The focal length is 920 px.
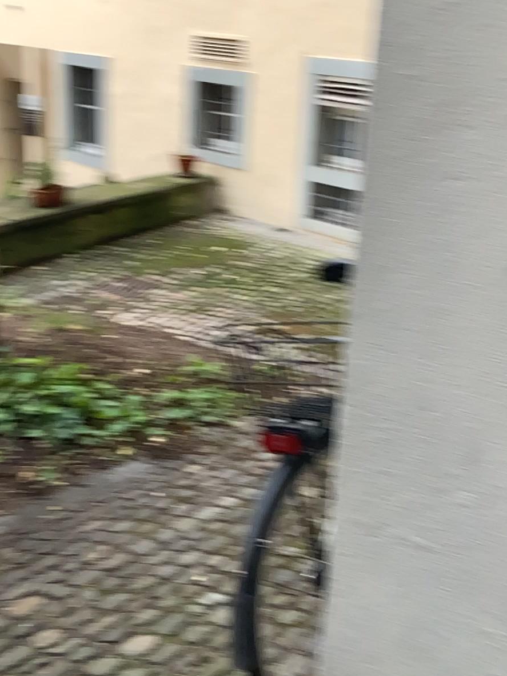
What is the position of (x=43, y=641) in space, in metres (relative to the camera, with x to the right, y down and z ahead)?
(-0.57, 0.82, 2.50)

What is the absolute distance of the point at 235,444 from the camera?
3.98m

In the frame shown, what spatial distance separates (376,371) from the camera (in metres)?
1.51

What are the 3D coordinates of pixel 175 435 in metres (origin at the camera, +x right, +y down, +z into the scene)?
(-0.34, 0.42, 3.98)

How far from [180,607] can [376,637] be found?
1117 millimetres

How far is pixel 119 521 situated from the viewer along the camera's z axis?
322 centimetres

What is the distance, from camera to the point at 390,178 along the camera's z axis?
1.41 metres

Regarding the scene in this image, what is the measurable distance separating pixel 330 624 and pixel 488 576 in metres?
0.38

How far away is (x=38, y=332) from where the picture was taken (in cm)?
482

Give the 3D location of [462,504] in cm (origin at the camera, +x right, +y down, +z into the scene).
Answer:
(33, 26, 150)

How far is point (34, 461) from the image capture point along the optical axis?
3.64 metres

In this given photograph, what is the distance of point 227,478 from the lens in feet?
11.9

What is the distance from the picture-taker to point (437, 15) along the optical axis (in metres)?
1.29

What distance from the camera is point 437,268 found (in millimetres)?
1400
